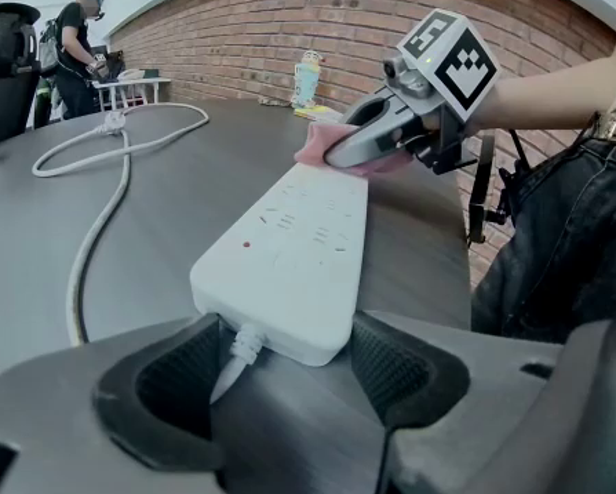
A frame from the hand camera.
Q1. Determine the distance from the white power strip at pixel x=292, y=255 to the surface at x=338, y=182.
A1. roughly 11.7 centimeters

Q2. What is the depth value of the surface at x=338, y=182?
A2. Somewhere near 20.5 centimeters.

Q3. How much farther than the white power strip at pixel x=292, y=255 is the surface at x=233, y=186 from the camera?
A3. The gap is 9.0 centimeters.

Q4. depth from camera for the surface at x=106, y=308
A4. 9.1 centimeters, roughly.

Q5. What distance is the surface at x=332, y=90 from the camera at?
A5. It's 69.0 centimeters away.

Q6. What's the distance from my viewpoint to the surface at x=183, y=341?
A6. Close to 6.3 centimeters.

